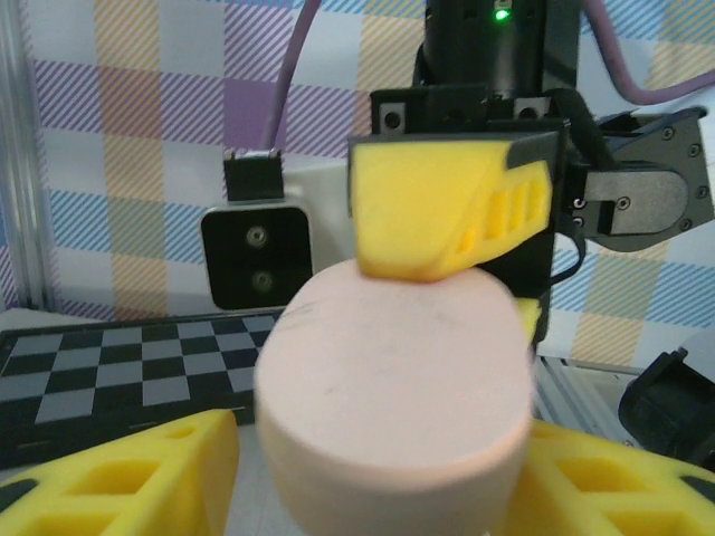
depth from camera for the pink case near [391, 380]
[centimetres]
roughly 5.8 cm
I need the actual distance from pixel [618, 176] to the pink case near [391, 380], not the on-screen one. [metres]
roughly 0.189 m
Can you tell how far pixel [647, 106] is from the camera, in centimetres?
roughly 24.7 cm
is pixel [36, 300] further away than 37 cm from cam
yes
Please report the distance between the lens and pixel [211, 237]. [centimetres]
roughly 16.1 cm
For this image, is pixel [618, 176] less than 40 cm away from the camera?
yes
